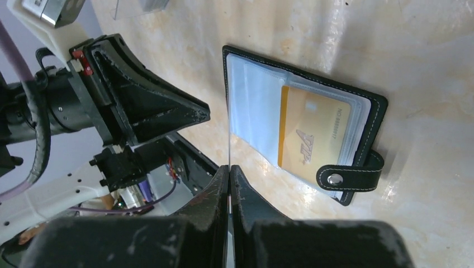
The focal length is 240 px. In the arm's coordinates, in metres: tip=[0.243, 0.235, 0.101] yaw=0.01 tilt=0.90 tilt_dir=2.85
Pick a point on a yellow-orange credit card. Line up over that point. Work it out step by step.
Yellow-orange credit card: at (316, 139)
Where the gripper would land: (306, 125)
Error right in the picture ≈ 0.010 m
Error up in the picture ≈ -0.009 m
Picture right, in the arm's axes = (cos(yaw), sin(yaw)) = (cos(0.01), sin(0.01)) = (1.000, 0.010)
Picture up, in the arm's axes = (-sin(yaw), cos(yaw)) = (-0.010, 1.000)
Move = error right × picture right + error up × picture up = 0.010 × (1.000, 0.010) + (-0.009) × (-0.010, 1.000) = (0.010, -0.009) m
New position = tip + move = (0.243, 0.235) + (0.010, -0.009) = (0.253, 0.226) m
Distance to move = √(0.010² + (-0.009)²) = 0.013 m
Lined up already (within 0.02 m)? 0.013 < 0.02, so yes
